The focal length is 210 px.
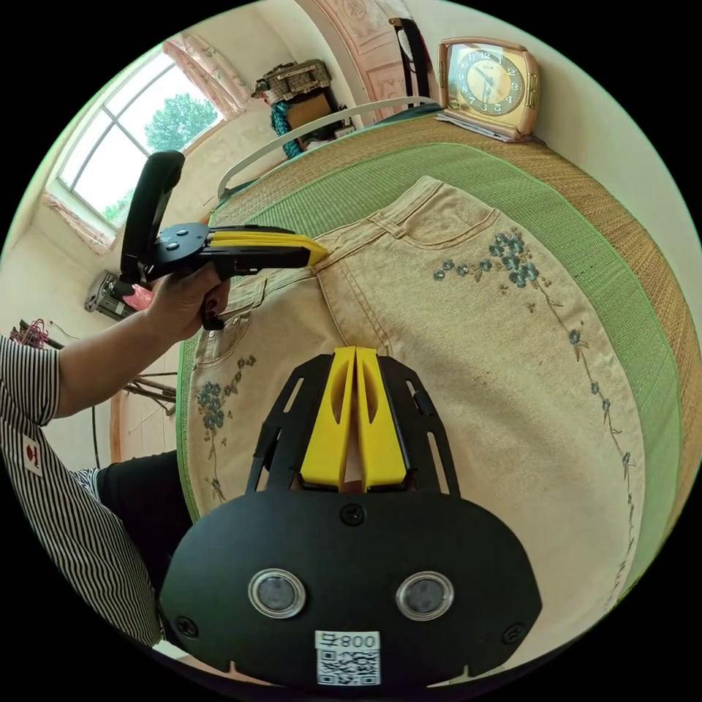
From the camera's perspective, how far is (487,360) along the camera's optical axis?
0.397 ft

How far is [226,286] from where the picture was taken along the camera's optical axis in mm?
162

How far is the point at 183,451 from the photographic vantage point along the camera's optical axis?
0.169m

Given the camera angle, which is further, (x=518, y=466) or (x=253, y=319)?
(x=253, y=319)

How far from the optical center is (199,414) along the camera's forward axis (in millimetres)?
173

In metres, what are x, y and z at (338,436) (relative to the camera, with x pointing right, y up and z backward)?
(-0.005, -0.028, -0.070)

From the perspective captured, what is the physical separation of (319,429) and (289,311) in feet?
0.419

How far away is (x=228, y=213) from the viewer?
359mm

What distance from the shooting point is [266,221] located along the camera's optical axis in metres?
0.272

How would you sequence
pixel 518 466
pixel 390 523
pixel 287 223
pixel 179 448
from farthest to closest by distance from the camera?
pixel 287 223, pixel 179 448, pixel 518 466, pixel 390 523

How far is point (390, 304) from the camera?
157mm

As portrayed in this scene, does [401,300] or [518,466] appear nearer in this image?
[518,466]

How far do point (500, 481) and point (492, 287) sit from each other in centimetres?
13.9

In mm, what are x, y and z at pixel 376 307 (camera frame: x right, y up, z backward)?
(19, 40, -160)

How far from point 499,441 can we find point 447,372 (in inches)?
2.24

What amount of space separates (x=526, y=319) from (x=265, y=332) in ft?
0.705

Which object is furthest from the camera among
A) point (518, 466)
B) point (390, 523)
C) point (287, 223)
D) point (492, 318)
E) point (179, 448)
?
point (287, 223)

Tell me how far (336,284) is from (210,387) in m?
0.162

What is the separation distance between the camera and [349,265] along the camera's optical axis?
183mm

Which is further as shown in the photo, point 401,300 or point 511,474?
point 401,300

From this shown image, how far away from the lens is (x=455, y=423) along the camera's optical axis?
4.60 inches

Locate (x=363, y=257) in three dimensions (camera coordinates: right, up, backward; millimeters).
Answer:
(11, 96, -181)

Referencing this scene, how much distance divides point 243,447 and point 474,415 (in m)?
0.178
